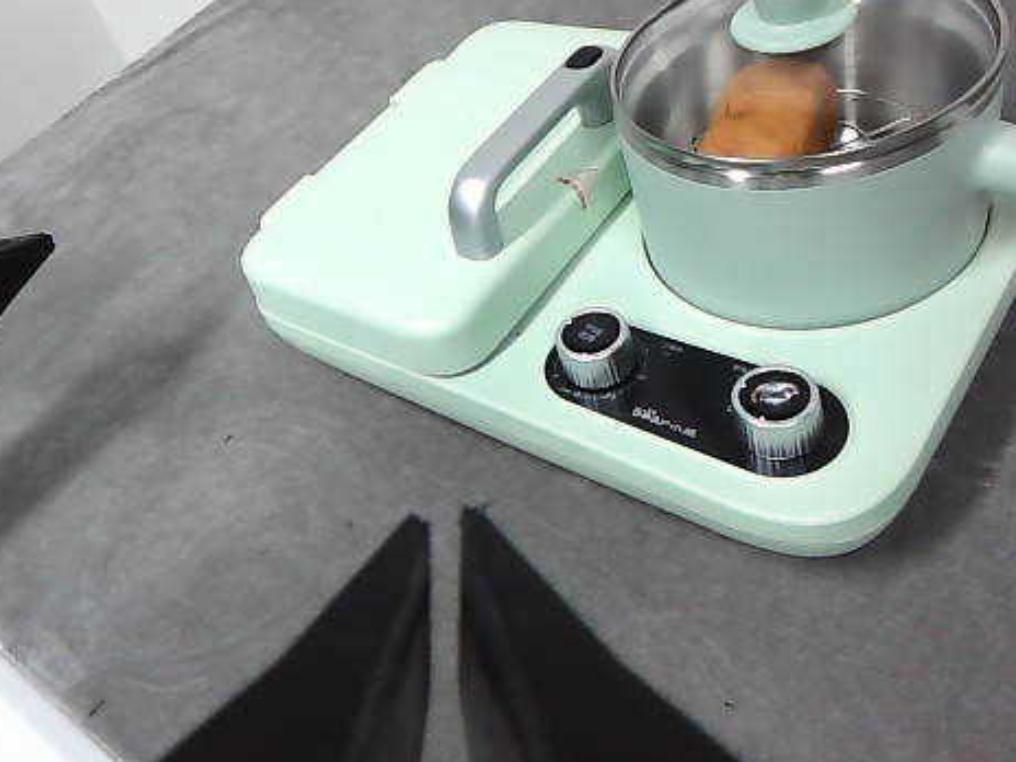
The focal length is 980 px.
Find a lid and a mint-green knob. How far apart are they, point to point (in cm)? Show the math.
Lid: pixel (813, 66), depth ≈ 41.4 cm
Mint-green knob: pixel (795, 12), depth ≈ 39.1 cm
Offset across the image ≈ 2.2 cm
Depth offset = 41.4 − 39.1 = 2.3 cm
Total distance = √(offset across the image² + depth offset²) = √(2.2² + 2.3²) = 3.2 cm
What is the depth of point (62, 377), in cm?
65.8
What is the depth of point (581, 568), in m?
0.44
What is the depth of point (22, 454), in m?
0.61
